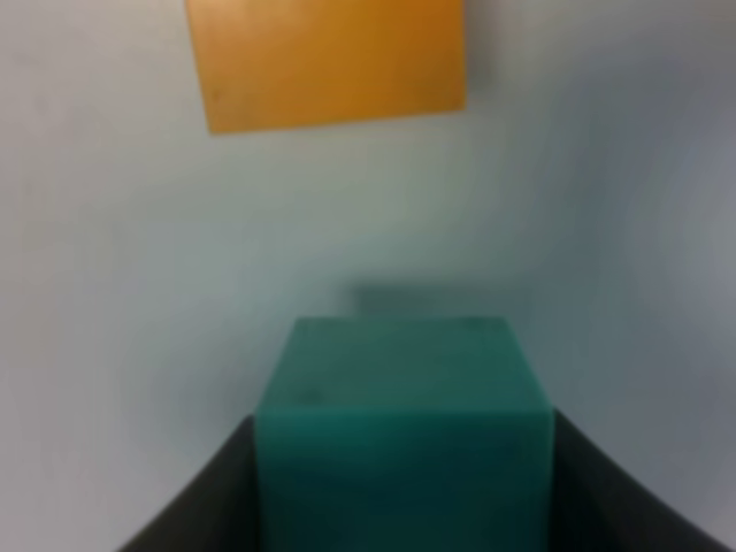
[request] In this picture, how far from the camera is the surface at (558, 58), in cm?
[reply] 14.3 cm
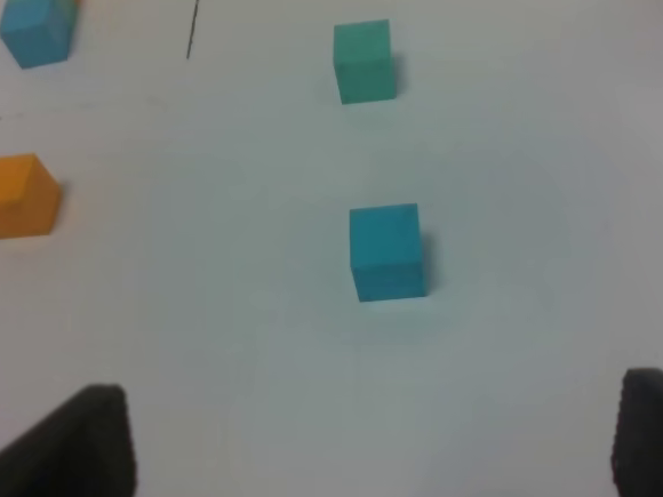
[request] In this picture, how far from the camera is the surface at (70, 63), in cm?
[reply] 58.5 cm
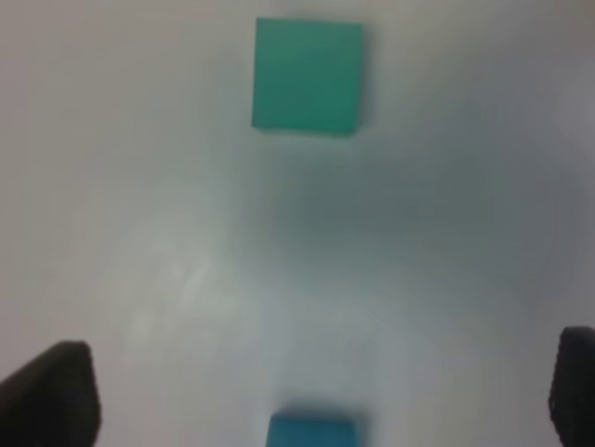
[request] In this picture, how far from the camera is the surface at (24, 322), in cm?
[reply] 25.9 cm
